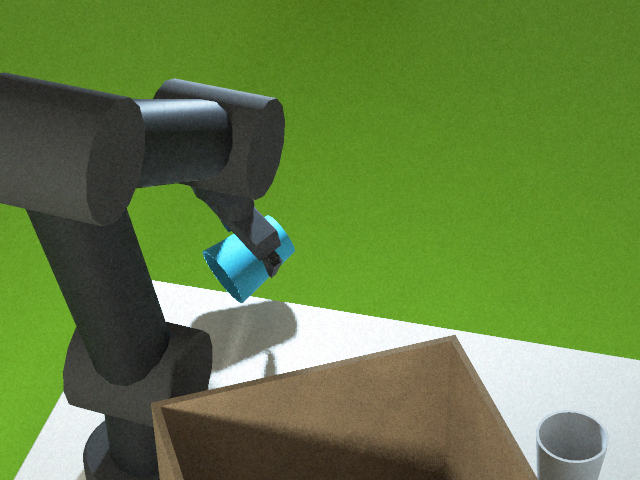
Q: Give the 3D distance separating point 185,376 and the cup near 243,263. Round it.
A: about 0.3m
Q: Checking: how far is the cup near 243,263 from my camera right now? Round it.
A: about 1.7m
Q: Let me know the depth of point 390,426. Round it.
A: about 1.5m
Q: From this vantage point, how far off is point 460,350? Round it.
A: about 1.4m
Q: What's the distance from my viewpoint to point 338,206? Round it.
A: about 3.0m
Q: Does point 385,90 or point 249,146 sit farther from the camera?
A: point 385,90
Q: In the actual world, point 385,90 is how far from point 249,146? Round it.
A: about 1.9m
